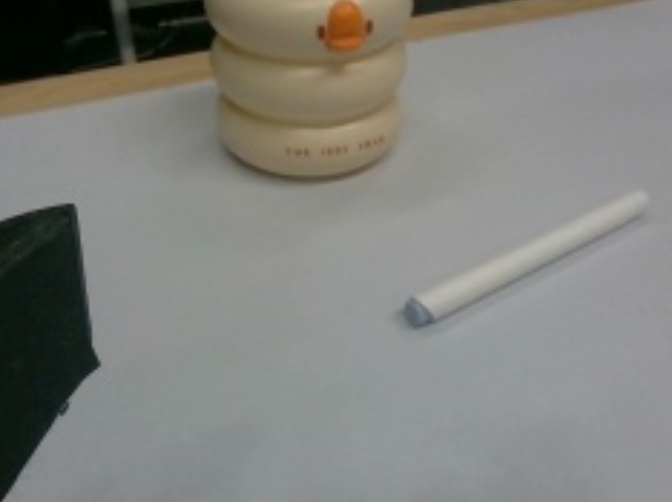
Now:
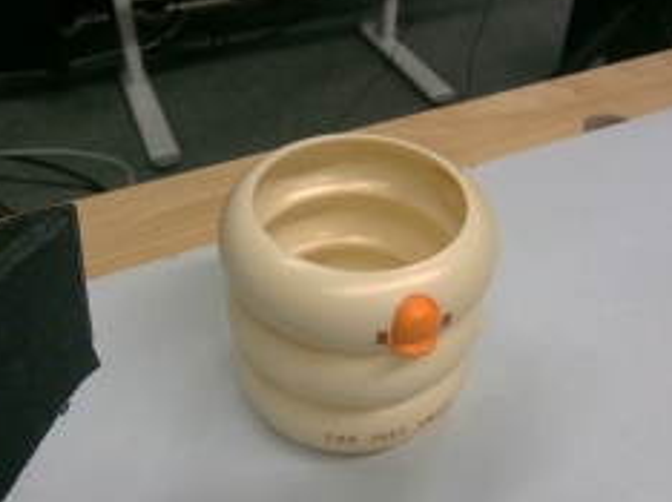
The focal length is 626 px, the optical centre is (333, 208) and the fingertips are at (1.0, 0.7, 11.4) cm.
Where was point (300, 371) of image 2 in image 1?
[260, 85]
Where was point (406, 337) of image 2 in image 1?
[338, 33]
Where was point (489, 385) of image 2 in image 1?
[422, 148]
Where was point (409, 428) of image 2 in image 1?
[351, 148]
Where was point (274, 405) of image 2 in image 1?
[245, 135]
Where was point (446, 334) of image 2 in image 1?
[373, 54]
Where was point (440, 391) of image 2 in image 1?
[376, 125]
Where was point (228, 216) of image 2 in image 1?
out of view
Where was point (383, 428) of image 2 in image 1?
[330, 143]
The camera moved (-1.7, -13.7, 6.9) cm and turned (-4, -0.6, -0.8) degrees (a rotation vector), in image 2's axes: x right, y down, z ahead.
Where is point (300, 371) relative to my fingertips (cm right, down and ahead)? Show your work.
Match in image 1: (260, 85)
Lens distortion: small
With the camera's turn undone = (260, 85) rotated by (4, 0.6, 0.8) degrees = (268, 38)
Shift in y = 38 - 371 = -333 px
Pixels from centre = 38 - 208 = -170 px
Depth = (focal length · move down - pixels from centre · move ahead) / shift = (626 · (-13.7) - (-170) · 6.9) / (-333) = (-8576.2 - (-1173)) / (-333) = -7403.2 / (-333) = 22.2 cm
Right of the camera = (x - centre x) · depth / focal length = (300 - 333) · 22.2 / 626 = -1.2 cm
Down from the camera = (y - centre y) · depth / focal length = (371 - 208) · 22.2 / 626 = 5.8 cm
From the fingertips = (right, down, depth) - fingertips = (-1.2, 5.8, 22.2) - (1.0, 0.7, 11.4) = (-2.2, 5.1, 10.8) cm
If I closed now, would that point be between the fingertips? no
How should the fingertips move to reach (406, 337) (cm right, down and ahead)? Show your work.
Match in image 1: (338, 33)
Lens distortion: small
With the camera's turn undone = (338, 33) rotated by (4, 0.6, 0.8) degrees = (348, -15)
Shift in y = -15 - 337 = -352 px
Pixels from centre = -15 - 208 = -223 px
Depth = (focal length · move down - pixels from centre · move ahead) / shift = (626 · (-13.7) - (-223) · 6.9) / (-352) = (-8576.2 - (-1538.7)) / (-352) = -7037.5 / (-352) = 20.0 cm
Right of the camera = (x - centre x) · depth / focal length = (406 - 333) · 20.0 / 626 = 2.3 cm
Down from the camera = (y - centre y) · depth / focal length = (337 - 208) · 20.0 / 626 = 4.1 cm
From the fingertips = (right, down, depth) - fingertips = (2.3, 4.1, 20.0) - (1.0, 0.7, 11.4) = (1.3, 3.4, 8.6) cm
If I closed now, would that point be between the fingertips? no
